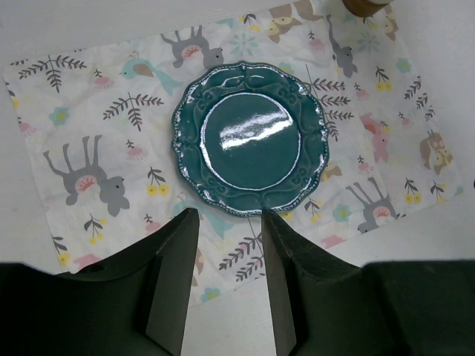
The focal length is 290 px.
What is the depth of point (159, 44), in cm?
38.5
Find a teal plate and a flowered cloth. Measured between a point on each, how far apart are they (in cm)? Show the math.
Teal plate: pixel (249, 144), depth ≈ 38.3 cm
Flowered cloth: pixel (94, 107), depth ≈ 36.1 cm
Offset across the image ≈ 20.0 cm
Depth offset = 38.3 - 36.1 = 2.2 cm
Total distance = sqrt(offset across the image^2 + depth offset^2) = sqrt(20.0^2 + 2.2^2) = 20.1 cm
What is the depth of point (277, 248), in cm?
9.2
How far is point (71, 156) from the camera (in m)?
0.350
